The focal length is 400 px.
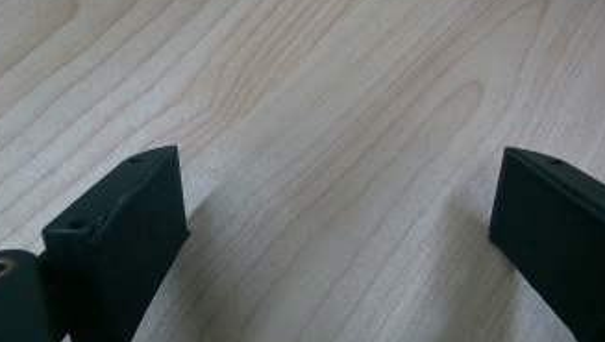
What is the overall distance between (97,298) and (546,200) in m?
0.078

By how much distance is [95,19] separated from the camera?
135 mm

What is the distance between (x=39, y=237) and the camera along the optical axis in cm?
10.3

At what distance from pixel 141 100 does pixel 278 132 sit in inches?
1.69

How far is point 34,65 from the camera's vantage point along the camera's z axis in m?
0.127

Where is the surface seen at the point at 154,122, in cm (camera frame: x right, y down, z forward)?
(-4.3, -1.4, 11.7)

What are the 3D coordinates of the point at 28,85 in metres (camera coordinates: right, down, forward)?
(-0.084, -0.026, 0.123)

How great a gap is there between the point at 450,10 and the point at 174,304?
125mm

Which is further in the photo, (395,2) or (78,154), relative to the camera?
(395,2)

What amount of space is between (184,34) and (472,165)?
9.9 centimetres

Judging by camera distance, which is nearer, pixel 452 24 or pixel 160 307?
pixel 160 307

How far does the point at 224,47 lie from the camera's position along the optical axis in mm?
129

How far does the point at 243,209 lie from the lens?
0.105 metres

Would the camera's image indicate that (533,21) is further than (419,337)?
Yes

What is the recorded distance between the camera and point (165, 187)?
0.082 metres

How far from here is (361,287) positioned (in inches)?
3.80

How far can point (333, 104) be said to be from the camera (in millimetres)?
119

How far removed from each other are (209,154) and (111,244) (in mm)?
52

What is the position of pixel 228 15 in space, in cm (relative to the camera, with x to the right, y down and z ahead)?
(-2.5, -5.3, 13.5)

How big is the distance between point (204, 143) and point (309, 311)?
0.054 meters

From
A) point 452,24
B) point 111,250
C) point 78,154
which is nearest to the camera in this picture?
point 111,250

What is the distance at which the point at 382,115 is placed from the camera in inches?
4.63

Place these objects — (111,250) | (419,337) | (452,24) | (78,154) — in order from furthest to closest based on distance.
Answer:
1. (452,24)
2. (78,154)
3. (419,337)
4. (111,250)
